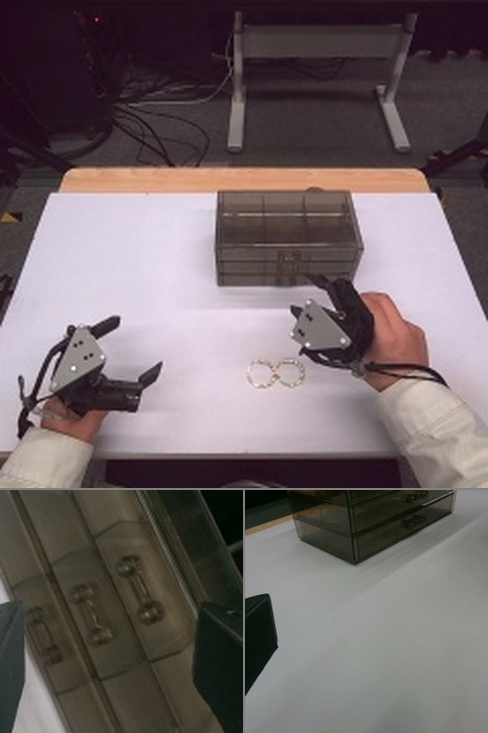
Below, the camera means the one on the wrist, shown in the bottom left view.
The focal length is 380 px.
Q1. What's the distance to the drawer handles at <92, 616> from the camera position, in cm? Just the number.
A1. 20.5

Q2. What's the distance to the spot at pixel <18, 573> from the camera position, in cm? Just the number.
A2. 22.1

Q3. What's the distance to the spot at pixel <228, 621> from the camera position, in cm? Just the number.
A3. 9.0

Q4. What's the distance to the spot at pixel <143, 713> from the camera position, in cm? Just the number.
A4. 20.2

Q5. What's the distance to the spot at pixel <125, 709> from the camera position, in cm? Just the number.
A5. 20.7

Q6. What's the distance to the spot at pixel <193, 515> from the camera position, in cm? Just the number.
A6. 27.8

